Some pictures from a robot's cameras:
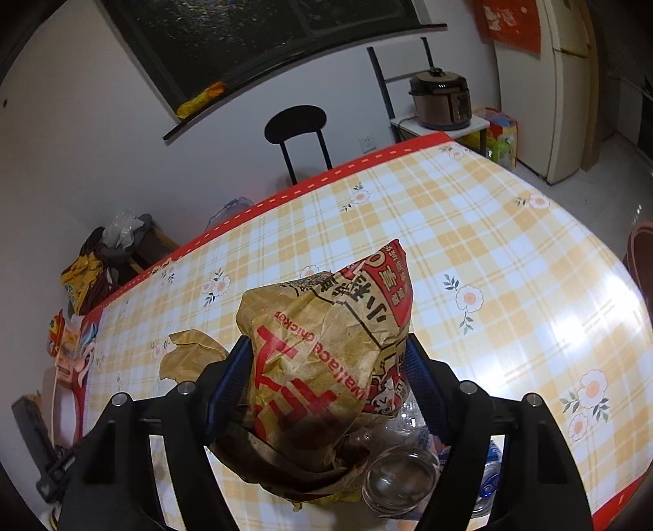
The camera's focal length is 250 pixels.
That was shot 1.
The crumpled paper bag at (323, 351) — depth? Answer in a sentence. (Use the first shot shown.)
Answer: The camera sees the crumpled paper bag at (323, 351) at a depth of 8.8 centimeters.
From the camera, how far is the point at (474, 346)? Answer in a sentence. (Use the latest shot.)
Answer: The point at (474, 346) lies at roughly 19.9 centimeters from the camera.
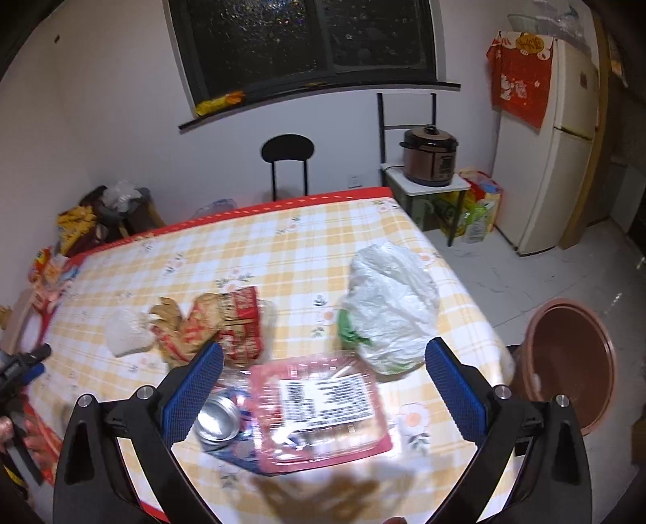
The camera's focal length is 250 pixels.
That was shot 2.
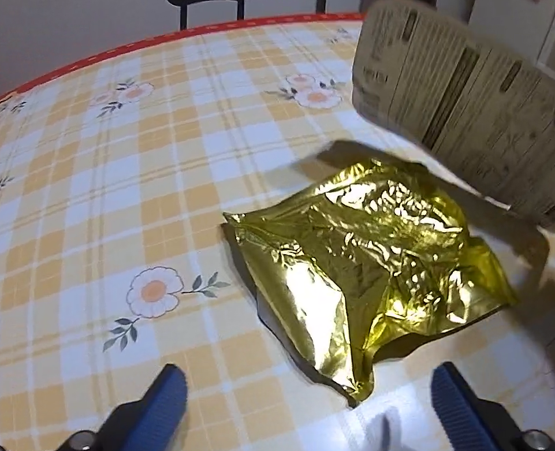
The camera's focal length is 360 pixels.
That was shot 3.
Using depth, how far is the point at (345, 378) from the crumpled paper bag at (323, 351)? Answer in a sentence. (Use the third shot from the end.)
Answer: Going straight from the point at (345, 378) to the crumpled paper bag at (323, 351) covers 1.3 centimeters.
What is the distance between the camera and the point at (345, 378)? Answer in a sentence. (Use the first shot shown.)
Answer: Seen from the camera, the point at (345, 378) lies at a depth of 8.5 centimeters.
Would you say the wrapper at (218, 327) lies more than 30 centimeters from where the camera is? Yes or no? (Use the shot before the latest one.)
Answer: No
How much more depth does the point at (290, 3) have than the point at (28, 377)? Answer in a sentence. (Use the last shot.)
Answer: Behind the point at (28, 377), at a greater camera distance, sits the point at (290, 3), by 106.5 centimeters.
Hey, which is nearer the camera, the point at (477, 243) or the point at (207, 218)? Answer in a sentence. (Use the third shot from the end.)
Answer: The nearer to the camera, of the point at (477, 243) and the point at (207, 218), is the point at (477, 243).
